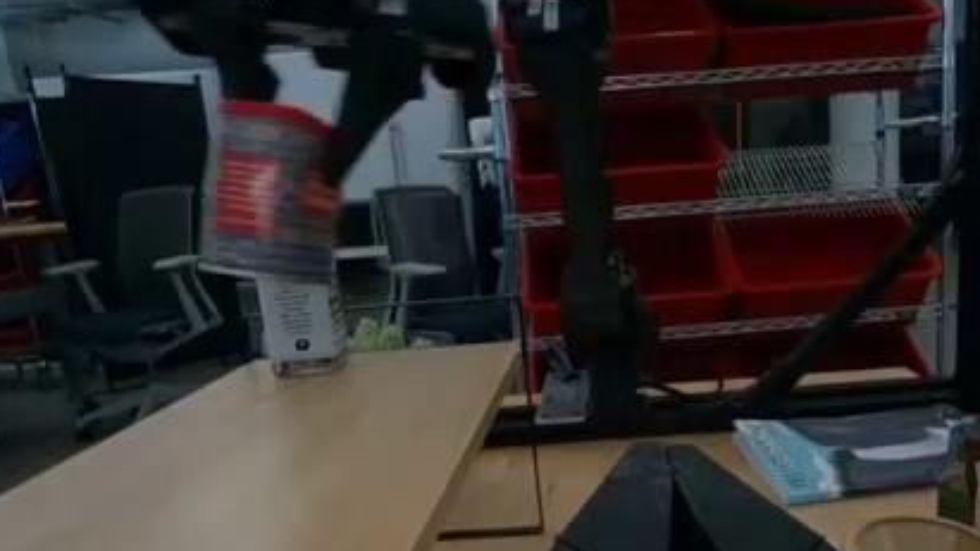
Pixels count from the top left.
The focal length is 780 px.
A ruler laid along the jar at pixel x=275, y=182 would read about 8.3 cm.
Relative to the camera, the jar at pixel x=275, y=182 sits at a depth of 37.6 cm.
